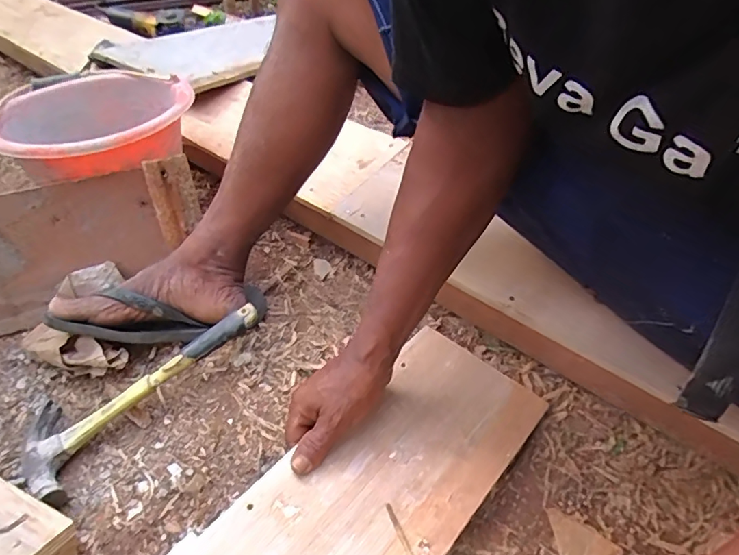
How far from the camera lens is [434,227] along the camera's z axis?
1.393 ft

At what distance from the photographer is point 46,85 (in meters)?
0.790

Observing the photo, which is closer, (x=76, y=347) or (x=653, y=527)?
(x=653, y=527)

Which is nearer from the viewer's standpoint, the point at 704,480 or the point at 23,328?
the point at 704,480

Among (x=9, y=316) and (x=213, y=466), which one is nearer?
(x=213, y=466)

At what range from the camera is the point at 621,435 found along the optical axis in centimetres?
53.1

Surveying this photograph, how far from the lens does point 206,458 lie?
0.509 metres

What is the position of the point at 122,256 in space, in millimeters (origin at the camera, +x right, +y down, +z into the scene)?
(-347, -29, 661)

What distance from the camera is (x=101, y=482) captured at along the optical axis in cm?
49.5

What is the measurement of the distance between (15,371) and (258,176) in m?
0.414

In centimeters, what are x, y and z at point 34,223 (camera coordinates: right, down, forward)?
(-44.5, -7.2, 61.7)

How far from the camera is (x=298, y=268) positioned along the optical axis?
2.357ft

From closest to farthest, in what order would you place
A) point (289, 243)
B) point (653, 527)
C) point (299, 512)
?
1. point (299, 512)
2. point (653, 527)
3. point (289, 243)

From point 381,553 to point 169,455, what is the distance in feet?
0.835

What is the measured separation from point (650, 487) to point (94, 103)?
0.930 metres

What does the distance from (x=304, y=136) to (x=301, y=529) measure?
403mm

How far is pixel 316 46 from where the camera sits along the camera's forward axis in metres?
0.513

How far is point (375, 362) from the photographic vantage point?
451 mm

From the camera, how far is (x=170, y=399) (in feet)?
1.842

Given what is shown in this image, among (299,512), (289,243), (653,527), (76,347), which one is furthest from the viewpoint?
(289,243)

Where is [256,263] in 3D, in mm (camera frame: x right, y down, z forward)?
(-171, -21, 732)

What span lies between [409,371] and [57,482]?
0.386m

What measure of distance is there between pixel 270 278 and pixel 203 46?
2.596ft
